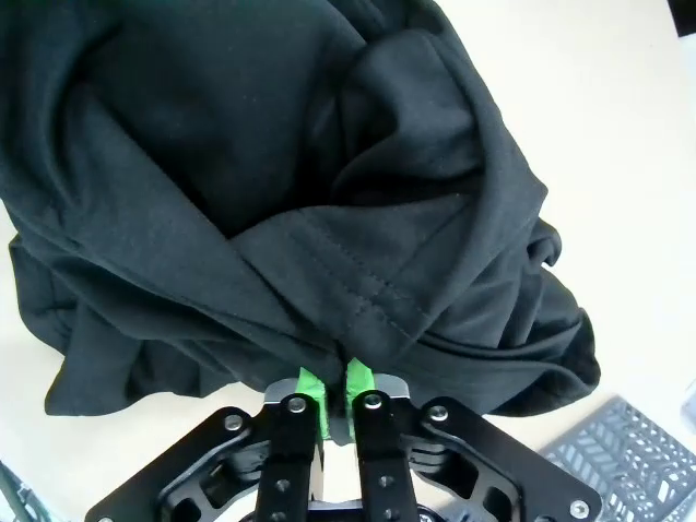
Note to self: check how much farther the point at 345,228 is from the camera than the point at 437,457. No need to be exact. Use a full sentence.
The difference in camera distance, the point at 345,228 minus the point at 437,457, is 0.02 meters.
Note to self: check how much farther the point at 40,466 is from the camera than the point at 119,121. No need to be exact. Use a full sentence.
The difference in camera distance, the point at 40,466 minus the point at 119,121, is 0.08 meters.
Note to self: check how much farther the point at 659,355 is from the camera than the point at 543,298. No need to be exact. Use a full sentence.
The difference in camera distance, the point at 659,355 minus the point at 543,298, is 0.12 meters.
